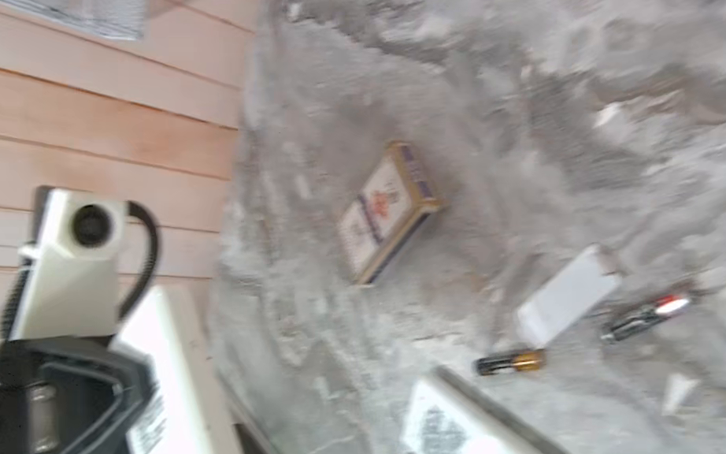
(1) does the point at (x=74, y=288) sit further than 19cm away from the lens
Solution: Yes.
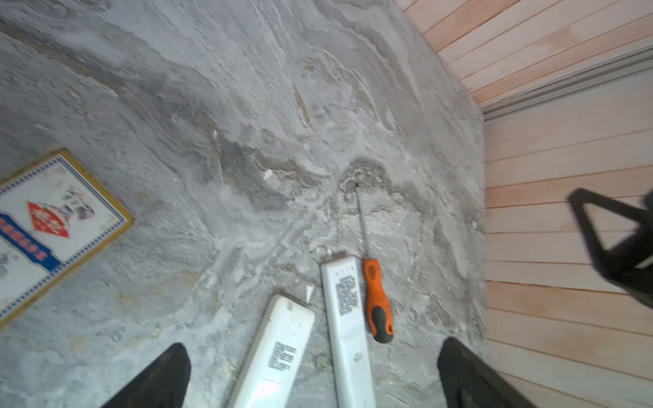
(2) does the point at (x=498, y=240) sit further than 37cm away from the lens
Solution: Yes.
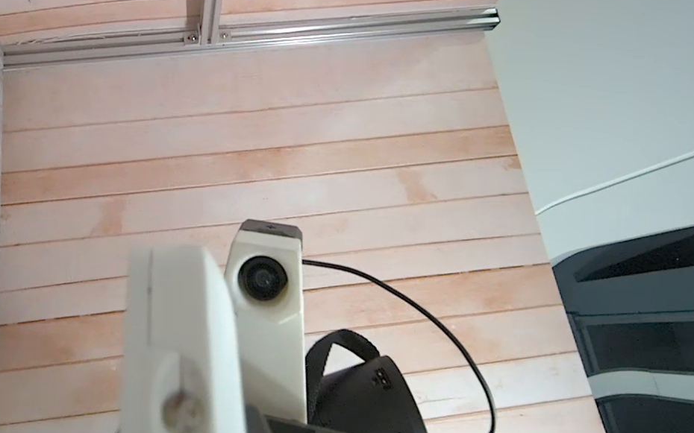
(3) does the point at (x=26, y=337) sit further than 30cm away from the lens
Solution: Yes.
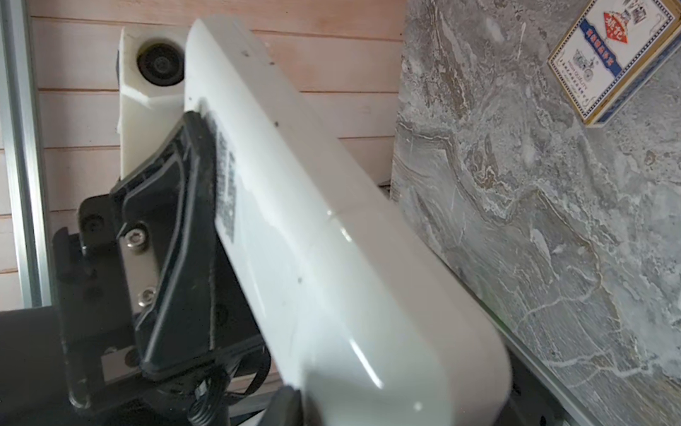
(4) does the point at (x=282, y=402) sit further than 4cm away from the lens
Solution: Yes.
